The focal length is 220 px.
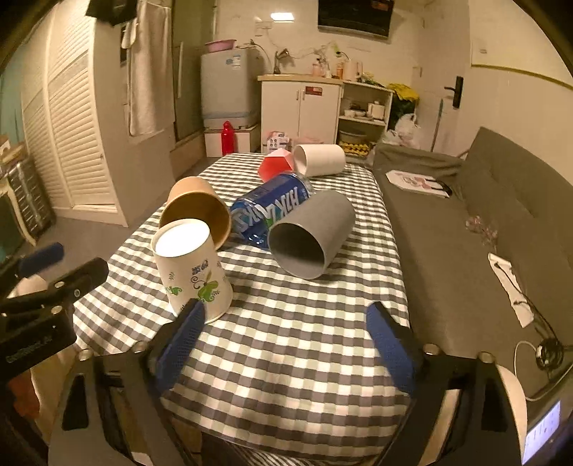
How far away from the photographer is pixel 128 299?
0.667 feet

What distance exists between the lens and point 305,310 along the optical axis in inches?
8.43

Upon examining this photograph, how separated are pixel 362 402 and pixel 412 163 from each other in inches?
49.06

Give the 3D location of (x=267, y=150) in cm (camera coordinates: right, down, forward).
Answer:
(-18.3, -87.9, 202.1)

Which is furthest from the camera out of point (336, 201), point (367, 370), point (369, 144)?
point (369, 144)

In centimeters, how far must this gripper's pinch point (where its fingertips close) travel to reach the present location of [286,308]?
9.1

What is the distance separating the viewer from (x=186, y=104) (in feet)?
4.985

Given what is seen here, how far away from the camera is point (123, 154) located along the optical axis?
3.162 ft

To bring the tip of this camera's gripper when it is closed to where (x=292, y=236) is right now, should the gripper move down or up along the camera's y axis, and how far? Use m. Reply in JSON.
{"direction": "up", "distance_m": 0.042}

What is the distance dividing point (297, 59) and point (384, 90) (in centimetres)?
95.4

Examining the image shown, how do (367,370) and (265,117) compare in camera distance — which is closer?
(367,370)

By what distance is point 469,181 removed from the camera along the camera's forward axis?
0.835 metres

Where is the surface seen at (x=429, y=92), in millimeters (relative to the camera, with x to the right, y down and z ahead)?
(1298, -1350, 1349)

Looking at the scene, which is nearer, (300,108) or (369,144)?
(300,108)

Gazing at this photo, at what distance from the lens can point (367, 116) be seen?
1825 millimetres

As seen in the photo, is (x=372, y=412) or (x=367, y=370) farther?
(x=367, y=370)

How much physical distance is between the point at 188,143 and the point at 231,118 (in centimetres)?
45.9

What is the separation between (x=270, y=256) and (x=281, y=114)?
76.21 inches

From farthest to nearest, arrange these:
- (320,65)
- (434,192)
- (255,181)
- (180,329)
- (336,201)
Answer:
1. (320,65)
2. (434,192)
3. (255,181)
4. (336,201)
5. (180,329)

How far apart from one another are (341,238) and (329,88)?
1931mm

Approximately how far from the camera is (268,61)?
5.726 ft

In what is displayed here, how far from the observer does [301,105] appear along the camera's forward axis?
1727 mm

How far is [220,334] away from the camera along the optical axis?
7.36 inches

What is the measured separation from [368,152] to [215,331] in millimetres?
2188

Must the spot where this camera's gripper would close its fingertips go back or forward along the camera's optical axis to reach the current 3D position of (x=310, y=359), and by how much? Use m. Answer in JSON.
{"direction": "forward", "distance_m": 0.044}

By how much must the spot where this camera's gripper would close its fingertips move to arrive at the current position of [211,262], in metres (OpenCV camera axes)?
(-0.064, -0.019, 0.048)

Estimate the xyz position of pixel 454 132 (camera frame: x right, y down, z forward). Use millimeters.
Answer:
(1197, -767, 1085)
